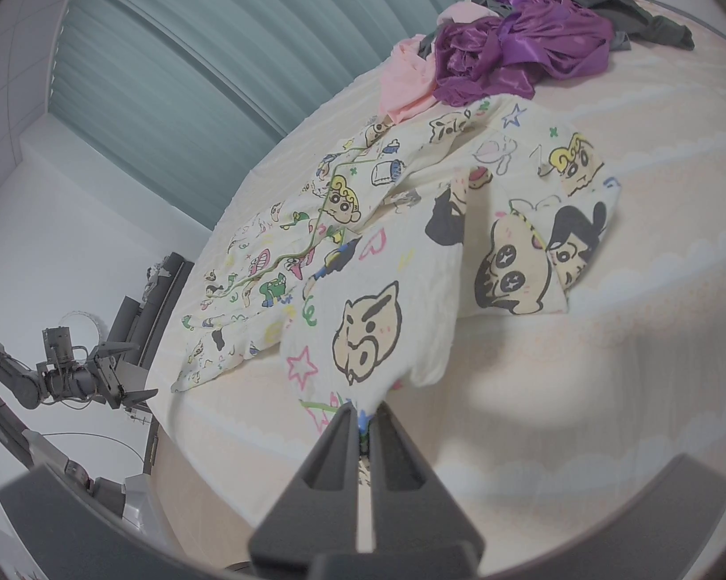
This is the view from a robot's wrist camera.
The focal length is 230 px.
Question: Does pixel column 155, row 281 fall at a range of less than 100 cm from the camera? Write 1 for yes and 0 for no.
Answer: 0

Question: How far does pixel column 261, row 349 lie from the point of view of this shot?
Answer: About 20.1 cm

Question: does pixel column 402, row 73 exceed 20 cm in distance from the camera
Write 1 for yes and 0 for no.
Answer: 1

